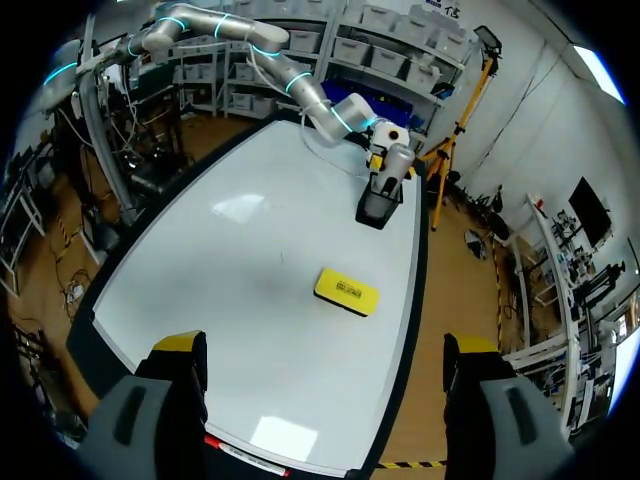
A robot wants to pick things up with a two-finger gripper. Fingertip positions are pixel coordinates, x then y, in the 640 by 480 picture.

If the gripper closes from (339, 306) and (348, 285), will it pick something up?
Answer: No

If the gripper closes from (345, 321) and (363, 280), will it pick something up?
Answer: Yes

